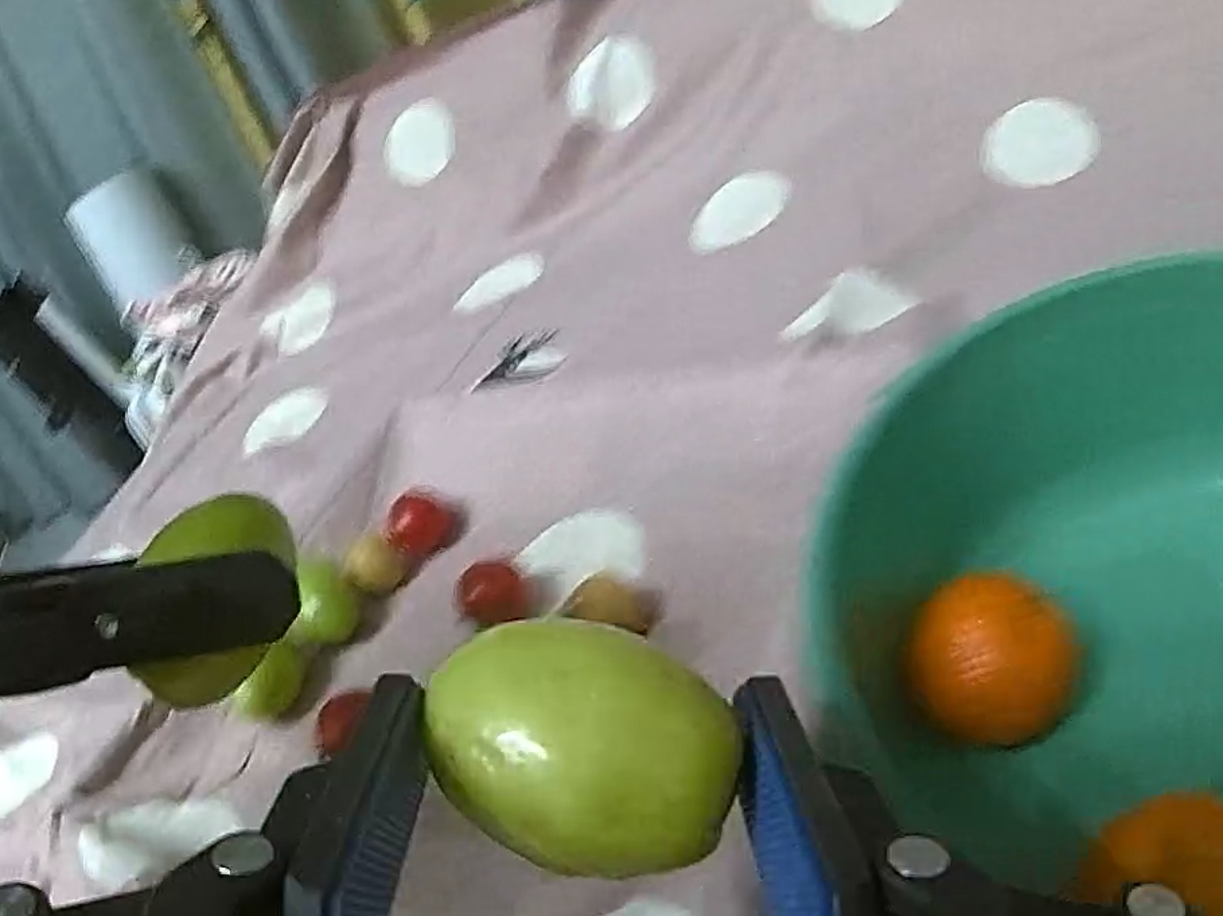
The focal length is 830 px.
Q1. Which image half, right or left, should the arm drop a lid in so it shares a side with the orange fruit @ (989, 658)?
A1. Right.

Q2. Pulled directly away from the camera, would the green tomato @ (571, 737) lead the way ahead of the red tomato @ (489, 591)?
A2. No.

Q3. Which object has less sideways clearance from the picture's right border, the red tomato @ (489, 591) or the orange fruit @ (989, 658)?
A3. The orange fruit.

